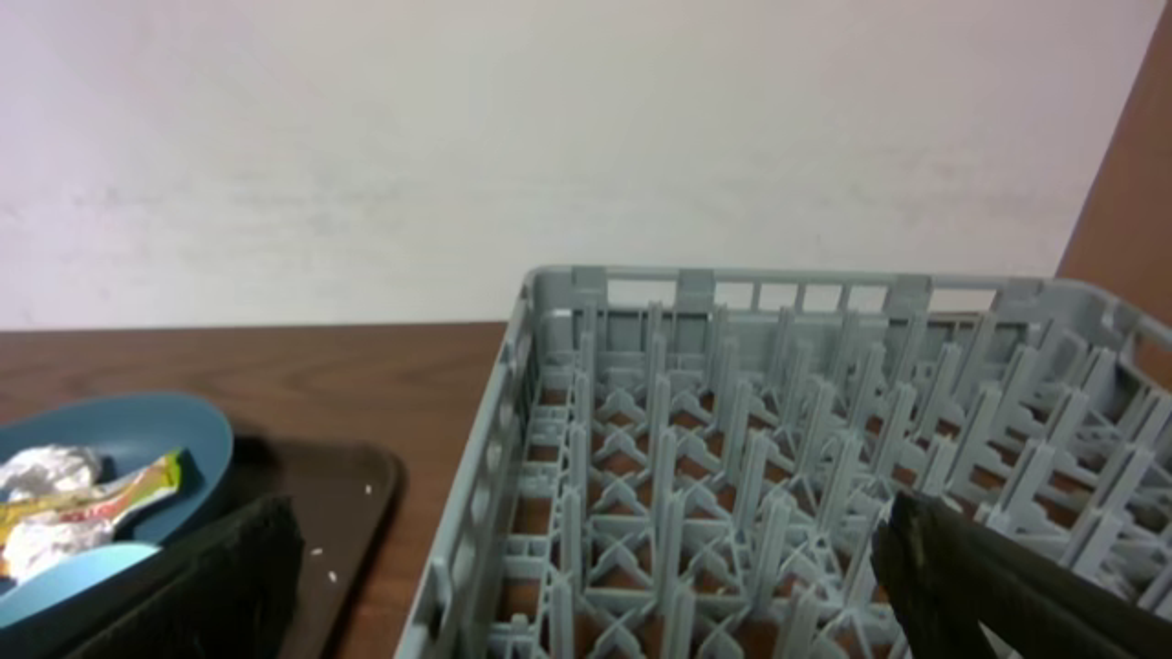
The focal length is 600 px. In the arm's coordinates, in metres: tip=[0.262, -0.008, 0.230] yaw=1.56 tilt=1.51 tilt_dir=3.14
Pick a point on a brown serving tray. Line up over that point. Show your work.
Brown serving tray: at (339, 478)
Going straight down, the gripper lands: below the image
Error right in the image: about -0.188 m
Error up in the image: about 0.266 m
Image right, in the arm's axes = (cos(yaw), sin(yaw)) = (cos(1.56), sin(1.56)) = (0.011, 1.000)
Image up, in the arm's axes = (-sin(yaw), cos(yaw)) = (-1.000, 0.011)
Move = error right * image right + error up * image up = -0.188 * (0.011, 1.000) + 0.266 * (-1.000, 0.011) = (-0.268, -0.185) m
Goal = tip + move = (0.262, -0.008) + (-0.268, -0.185) = (-0.006, -0.193) m
Length of the move = sqrt((-0.268)^2 + (-0.185)^2) = 0.326 m
Lined up to begin with (within 0.02 m)? 0.326 >= 0.02, so no
